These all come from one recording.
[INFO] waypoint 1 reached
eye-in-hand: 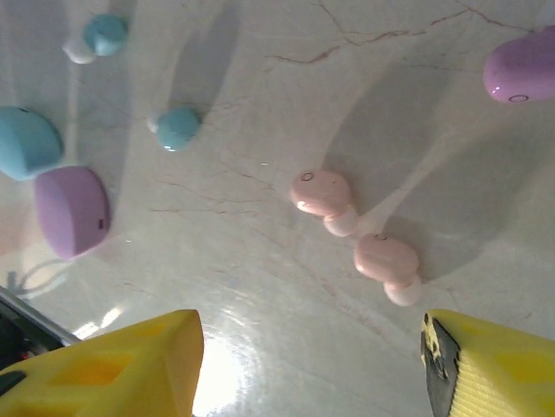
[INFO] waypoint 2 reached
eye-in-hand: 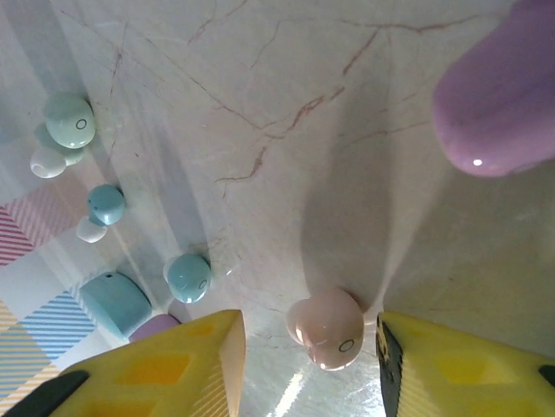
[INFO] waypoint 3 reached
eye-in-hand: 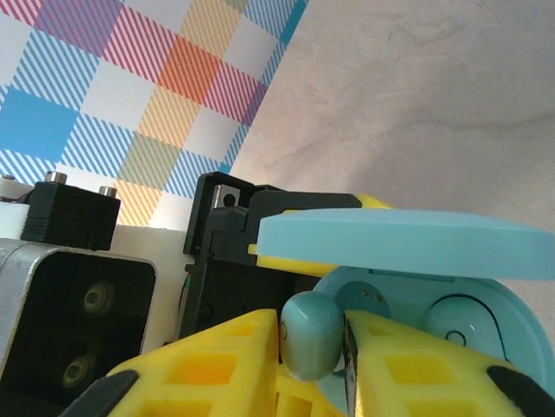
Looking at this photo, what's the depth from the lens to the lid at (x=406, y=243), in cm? Maybe 5.9 centimeters.
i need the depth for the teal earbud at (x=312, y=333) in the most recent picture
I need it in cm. The depth is 8.2 centimeters.
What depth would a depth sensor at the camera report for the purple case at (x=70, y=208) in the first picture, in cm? Close to 21.2 centimeters.
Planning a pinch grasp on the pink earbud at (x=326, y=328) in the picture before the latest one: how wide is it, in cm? Around 1.7 centimeters across.
